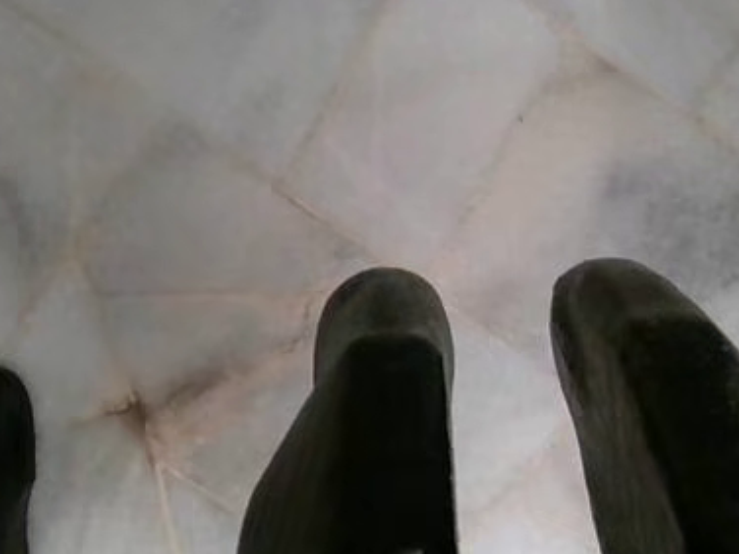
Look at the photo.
Q1. What's the length of the vector from the point at 484,435 to the point at 189,311, in centimetres? Digits only.
A1. 26.2

Q2. What is the distance between the camera and the point at 484,435, in centimetres? Digits only.
A2. 64.4

Q3. Please report the distance between the lens and the point at 454,258. Measure in centimetres. Digits only.
A3. 65.9

Q4. Estimate the camera's range to the point at 158,18. Measure in centimetres. Digits only.
A4. 68.6

Q5. what's the real distance the point at 454,258 to the point at 323,138
Measure in centimetres. Digits only.
A5. 15.0

